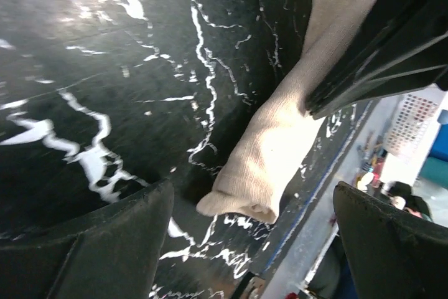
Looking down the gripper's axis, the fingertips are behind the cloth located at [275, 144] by 1.2 in.
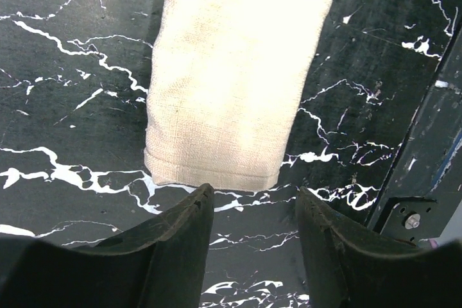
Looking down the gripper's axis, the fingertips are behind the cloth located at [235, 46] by 1.9 in.
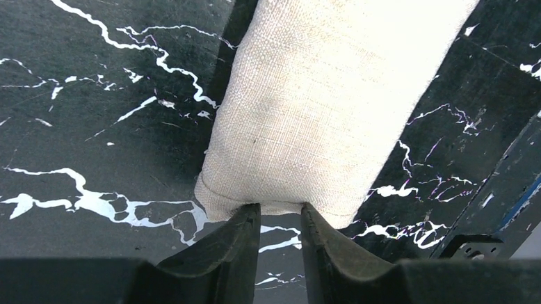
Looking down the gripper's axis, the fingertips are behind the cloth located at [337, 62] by 0.6 in.
